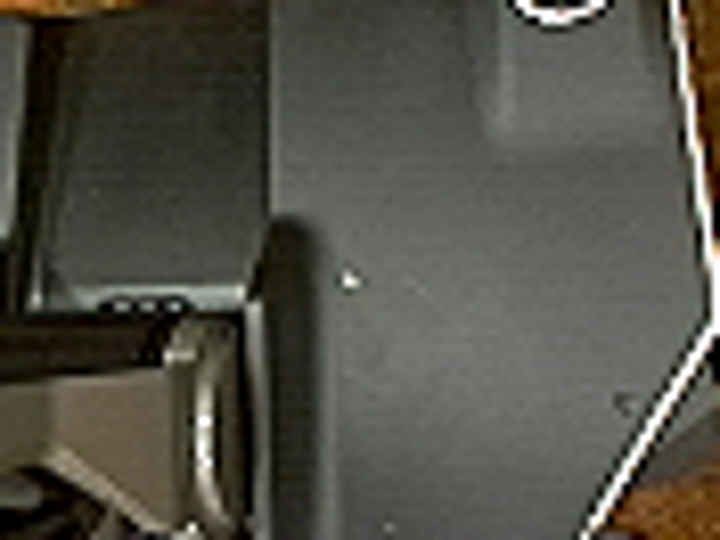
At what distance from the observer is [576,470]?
394 millimetres

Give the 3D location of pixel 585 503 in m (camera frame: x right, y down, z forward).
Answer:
(0.107, 0.113, 0.391)

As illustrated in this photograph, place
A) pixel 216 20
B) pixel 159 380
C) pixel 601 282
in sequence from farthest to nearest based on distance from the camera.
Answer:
1. pixel 216 20
2. pixel 601 282
3. pixel 159 380

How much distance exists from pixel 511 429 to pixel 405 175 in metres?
0.147

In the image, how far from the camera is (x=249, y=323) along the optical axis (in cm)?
38.9

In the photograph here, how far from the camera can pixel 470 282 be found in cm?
41.6

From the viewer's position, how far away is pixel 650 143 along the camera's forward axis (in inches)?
16.11

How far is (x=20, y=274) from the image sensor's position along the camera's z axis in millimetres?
483

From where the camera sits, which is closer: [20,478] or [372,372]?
[20,478]

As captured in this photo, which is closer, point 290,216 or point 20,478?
point 20,478

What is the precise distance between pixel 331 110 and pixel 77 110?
21.5 cm

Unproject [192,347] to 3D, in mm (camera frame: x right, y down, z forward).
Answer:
(-81, 38, 350)

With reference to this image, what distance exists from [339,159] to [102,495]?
0.230 m

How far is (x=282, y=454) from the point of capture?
1.299 ft

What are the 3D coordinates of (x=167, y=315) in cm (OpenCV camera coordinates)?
(-9.8, 2.3, 36.9)

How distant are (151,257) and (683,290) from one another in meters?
0.309

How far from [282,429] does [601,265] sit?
0.186m

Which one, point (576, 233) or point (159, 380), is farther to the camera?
point (576, 233)

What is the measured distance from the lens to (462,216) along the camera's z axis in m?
0.421

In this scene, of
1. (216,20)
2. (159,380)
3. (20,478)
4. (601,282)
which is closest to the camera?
(20,478)

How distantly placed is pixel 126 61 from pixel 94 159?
8.1cm

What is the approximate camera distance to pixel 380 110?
1.433ft

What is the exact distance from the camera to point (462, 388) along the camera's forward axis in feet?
1.338
